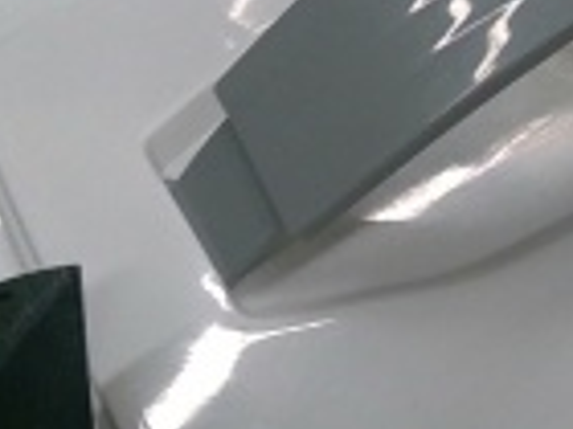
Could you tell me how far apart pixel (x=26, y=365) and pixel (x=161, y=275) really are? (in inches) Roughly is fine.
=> Roughly 3 in
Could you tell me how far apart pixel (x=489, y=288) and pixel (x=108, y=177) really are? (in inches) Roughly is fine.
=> Roughly 3 in
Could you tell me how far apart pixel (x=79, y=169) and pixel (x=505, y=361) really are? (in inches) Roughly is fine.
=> Roughly 4 in
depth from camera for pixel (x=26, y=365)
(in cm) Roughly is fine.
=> Roughly 9 cm
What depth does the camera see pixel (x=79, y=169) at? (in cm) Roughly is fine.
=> Roughly 18 cm
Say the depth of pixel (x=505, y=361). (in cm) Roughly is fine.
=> Roughly 14 cm
